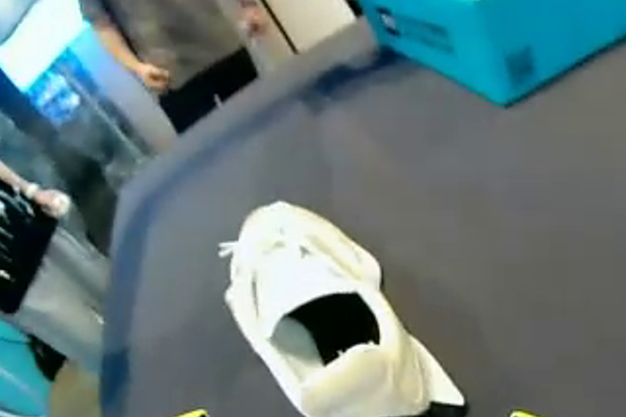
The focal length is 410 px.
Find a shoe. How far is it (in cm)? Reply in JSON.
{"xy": [357, 370], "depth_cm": 20.1}
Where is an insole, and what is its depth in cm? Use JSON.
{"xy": [339, 322], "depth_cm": 28.5}
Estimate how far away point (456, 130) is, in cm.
45.2
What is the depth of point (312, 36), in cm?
176.6
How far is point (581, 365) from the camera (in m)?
0.25
